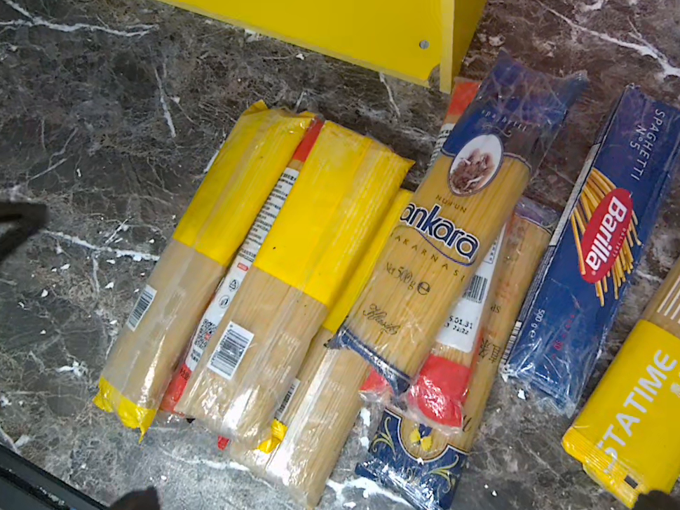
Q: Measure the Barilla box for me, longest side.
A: 262 millimeters
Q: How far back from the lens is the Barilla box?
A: 406 millimeters
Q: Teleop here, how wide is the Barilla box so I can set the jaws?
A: 72 millimeters
